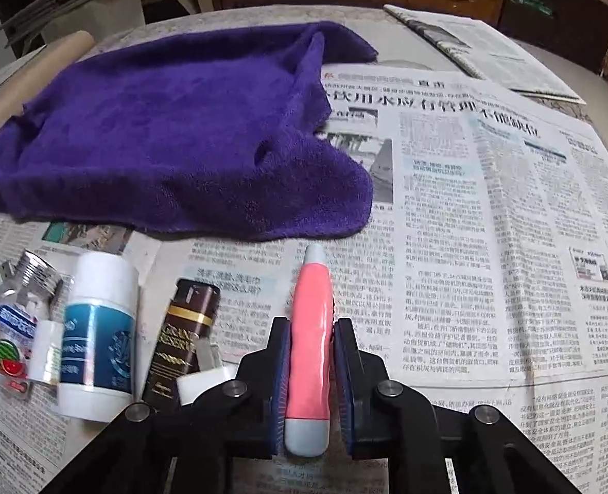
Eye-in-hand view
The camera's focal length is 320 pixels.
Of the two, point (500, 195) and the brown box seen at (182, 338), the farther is point (500, 195).
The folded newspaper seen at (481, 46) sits 12.3 in from the camera.
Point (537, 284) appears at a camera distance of 5.5 in.
